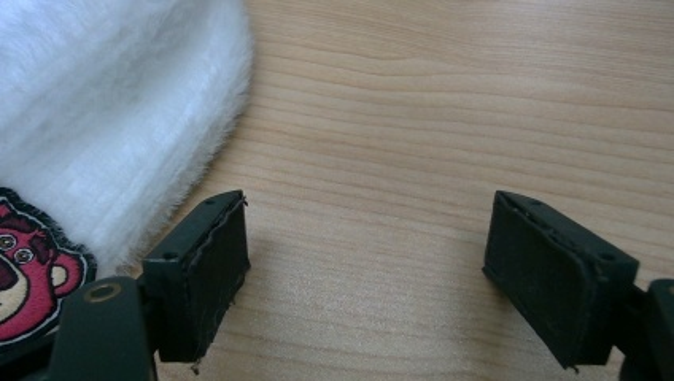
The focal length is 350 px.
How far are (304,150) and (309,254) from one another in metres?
0.05

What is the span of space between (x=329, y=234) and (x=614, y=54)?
17.8 centimetres

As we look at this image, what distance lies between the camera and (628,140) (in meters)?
0.15

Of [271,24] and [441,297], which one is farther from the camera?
[271,24]

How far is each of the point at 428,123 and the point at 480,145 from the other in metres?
0.03

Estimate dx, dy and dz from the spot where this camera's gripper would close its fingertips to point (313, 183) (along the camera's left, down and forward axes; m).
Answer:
(0.019, -0.012, 0.040)

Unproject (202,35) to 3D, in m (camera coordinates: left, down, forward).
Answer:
(0.061, -0.072, 0.159)

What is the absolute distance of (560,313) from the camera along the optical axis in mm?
75

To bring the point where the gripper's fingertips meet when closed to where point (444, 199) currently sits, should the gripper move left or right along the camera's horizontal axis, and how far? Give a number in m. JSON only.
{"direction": "right", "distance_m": 0.037}

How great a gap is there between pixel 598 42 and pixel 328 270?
0.19 m

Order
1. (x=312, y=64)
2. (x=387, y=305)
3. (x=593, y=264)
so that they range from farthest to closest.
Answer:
(x=312, y=64)
(x=387, y=305)
(x=593, y=264)

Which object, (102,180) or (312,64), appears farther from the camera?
(312,64)

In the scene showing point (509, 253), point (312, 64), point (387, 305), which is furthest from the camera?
point (312, 64)

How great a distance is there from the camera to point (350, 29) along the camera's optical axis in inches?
7.45

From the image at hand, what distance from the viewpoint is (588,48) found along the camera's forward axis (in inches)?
7.20

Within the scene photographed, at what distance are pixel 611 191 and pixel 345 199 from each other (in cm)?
11.1

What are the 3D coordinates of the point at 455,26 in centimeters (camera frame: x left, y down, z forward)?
(-6.7, -9.3, 19.2)

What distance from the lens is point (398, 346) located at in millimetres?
124

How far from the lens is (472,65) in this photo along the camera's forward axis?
17.9 cm

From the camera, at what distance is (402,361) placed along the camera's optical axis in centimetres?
12.2

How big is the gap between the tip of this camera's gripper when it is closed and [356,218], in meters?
0.03

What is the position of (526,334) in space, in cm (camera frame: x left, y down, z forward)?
(-7.0, 5.2, 12.5)

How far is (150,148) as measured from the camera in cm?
14.2

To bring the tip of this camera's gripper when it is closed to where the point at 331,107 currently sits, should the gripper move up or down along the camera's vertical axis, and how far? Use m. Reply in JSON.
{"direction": "up", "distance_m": 0.049}

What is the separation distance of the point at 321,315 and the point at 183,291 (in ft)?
0.23

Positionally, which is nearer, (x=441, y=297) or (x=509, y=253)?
(x=509, y=253)

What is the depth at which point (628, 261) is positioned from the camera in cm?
6.5
